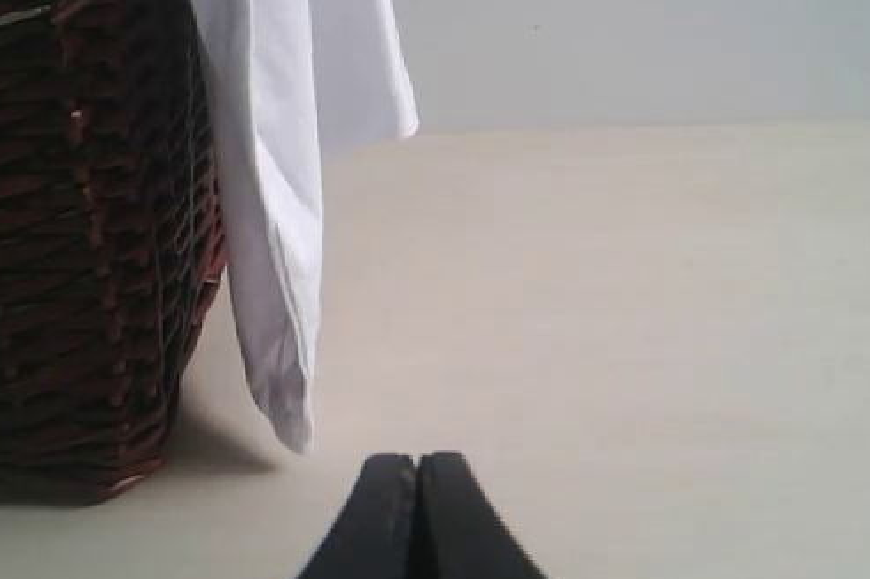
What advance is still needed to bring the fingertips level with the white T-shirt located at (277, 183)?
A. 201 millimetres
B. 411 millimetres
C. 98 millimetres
A
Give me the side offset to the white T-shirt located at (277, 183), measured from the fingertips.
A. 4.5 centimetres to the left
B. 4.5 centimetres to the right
A
